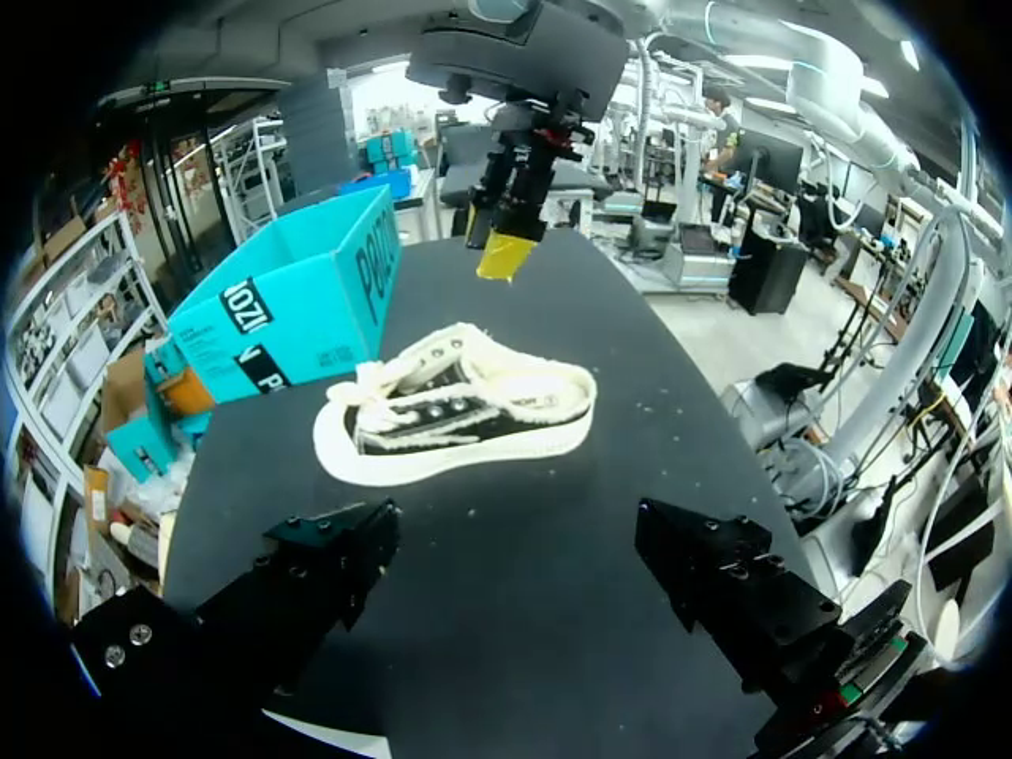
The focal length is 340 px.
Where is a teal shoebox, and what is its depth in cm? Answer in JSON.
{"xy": [290, 312], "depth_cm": 30.2}
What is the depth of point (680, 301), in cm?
185.0
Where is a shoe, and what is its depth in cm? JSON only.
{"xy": [462, 399], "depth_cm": 22.8}
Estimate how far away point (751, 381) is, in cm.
91.8
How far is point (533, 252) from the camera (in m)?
0.610
